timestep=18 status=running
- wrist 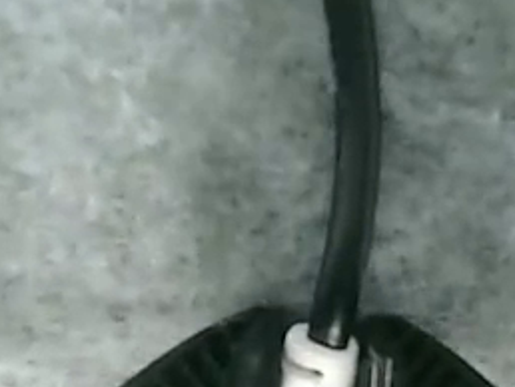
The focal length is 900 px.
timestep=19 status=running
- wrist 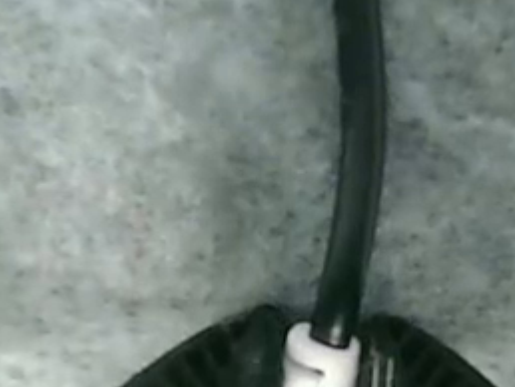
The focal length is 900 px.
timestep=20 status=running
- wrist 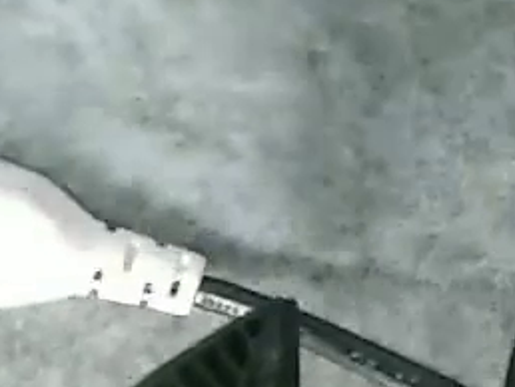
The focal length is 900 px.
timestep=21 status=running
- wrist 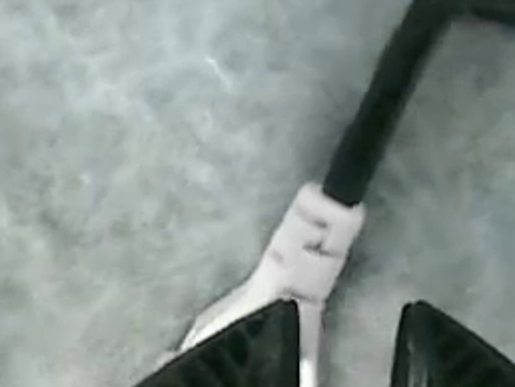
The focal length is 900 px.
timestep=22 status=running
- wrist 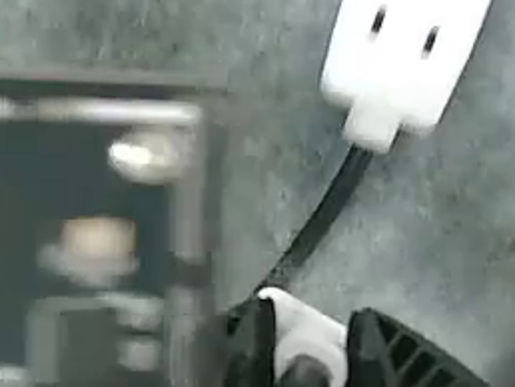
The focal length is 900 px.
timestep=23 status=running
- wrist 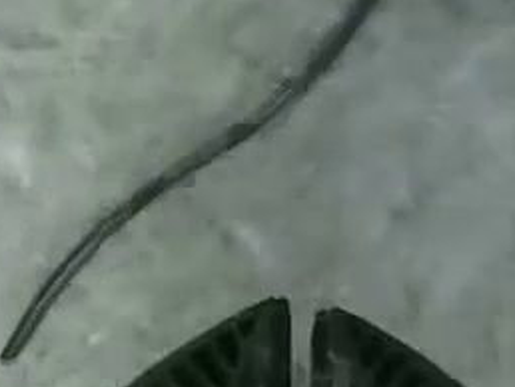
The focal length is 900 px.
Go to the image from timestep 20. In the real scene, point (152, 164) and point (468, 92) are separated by 44 mm, point to point.
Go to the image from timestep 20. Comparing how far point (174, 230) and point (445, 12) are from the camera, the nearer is point (445, 12).
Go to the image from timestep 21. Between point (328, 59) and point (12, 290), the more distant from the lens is point (12, 290).
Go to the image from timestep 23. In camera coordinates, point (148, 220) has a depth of 176 mm.
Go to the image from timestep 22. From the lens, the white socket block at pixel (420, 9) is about 187 mm away.
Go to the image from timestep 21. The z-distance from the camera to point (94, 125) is 120 mm.
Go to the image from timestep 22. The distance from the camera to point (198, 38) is 205 mm.
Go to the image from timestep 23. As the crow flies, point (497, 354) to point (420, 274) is 24 mm.
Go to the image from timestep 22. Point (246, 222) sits 207 mm from the camera.
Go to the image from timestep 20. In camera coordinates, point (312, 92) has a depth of 117 mm.
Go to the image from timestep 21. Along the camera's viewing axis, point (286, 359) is 112 mm out.
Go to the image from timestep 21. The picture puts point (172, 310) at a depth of 130 mm.
